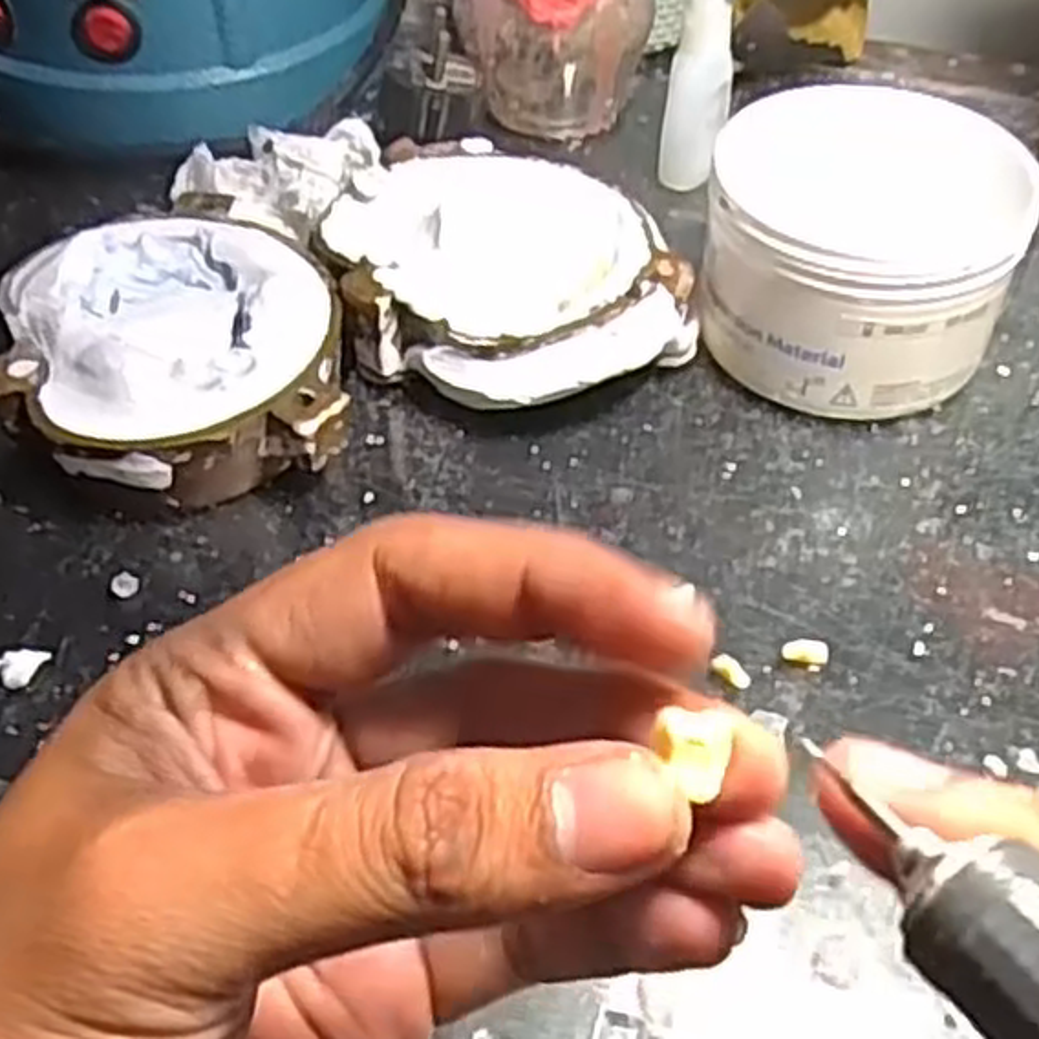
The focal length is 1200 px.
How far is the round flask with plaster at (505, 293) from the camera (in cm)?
37.2
